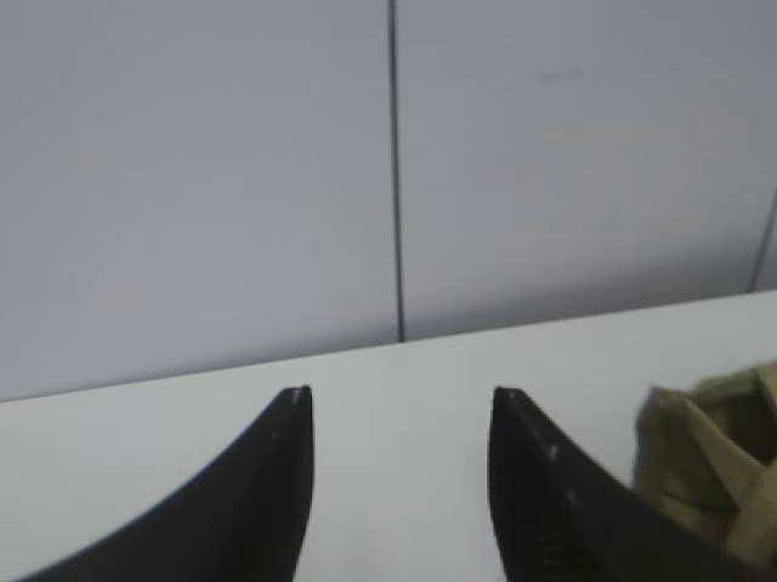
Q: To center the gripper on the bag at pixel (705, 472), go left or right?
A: Right.
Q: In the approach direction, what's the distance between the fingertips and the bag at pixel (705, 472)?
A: 5.6 cm.
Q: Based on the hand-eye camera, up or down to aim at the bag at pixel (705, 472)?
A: Down.
